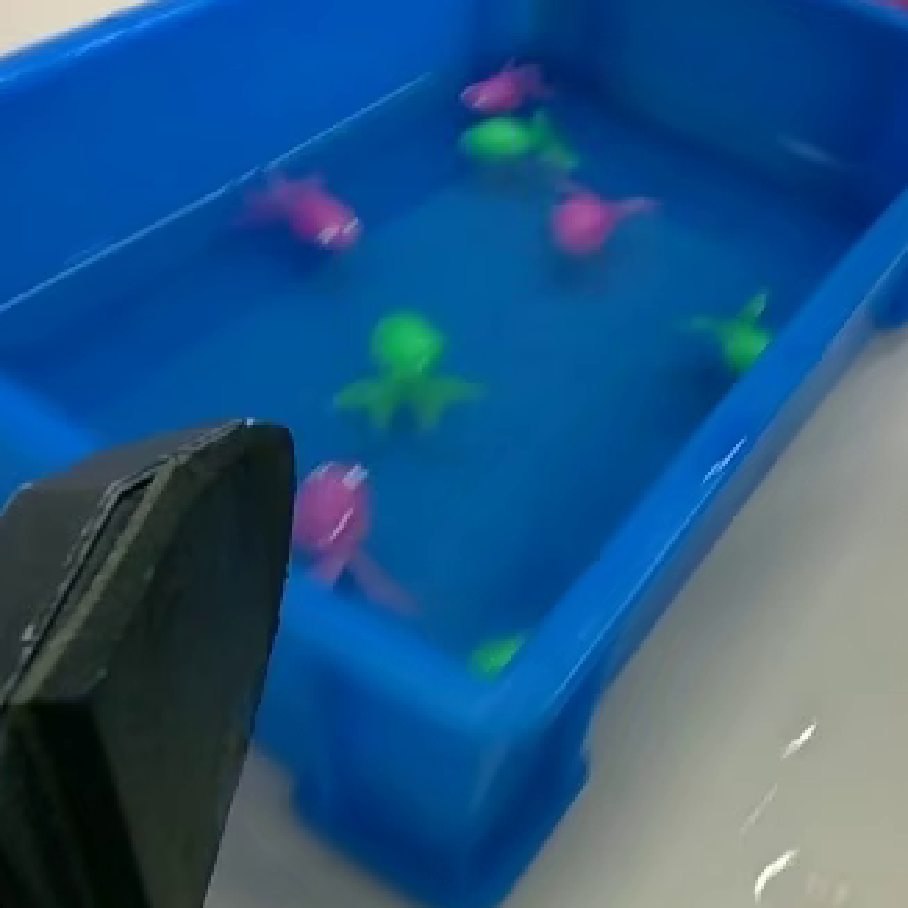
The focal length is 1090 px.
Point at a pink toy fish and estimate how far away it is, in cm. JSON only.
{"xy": [509, 87], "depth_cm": 38.5}
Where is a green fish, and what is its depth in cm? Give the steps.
Pixel: (498, 140)
Opposite edges: (465, 131), (564, 142)
Apparent size = √((564 - 465)² + (142 - 131)²) = 100 px
Real size ≈ 3.5 cm
Depth = focal length · real size / apparent size = 1090 · 3.5 / 100 = 38.1 cm
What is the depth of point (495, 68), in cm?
39.5
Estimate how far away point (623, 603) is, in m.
0.18
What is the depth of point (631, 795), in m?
0.23
